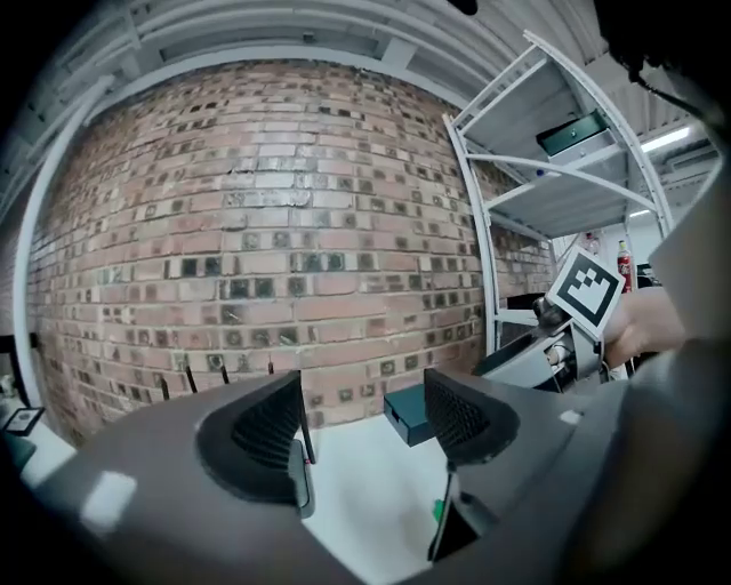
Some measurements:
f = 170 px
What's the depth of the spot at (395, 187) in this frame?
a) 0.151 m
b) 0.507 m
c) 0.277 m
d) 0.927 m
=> b) 0.507 m
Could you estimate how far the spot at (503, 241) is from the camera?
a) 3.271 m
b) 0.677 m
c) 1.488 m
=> b) 0.677 m
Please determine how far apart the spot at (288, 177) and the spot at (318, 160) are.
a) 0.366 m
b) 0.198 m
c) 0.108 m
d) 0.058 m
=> c) 0.108 m
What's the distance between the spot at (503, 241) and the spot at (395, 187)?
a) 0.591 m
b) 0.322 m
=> a) 0.591 m
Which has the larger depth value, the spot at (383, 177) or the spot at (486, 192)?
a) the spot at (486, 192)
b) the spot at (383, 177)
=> a) the spot at (486, 192)
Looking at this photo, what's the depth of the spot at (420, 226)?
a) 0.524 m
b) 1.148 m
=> a) 0.524 m
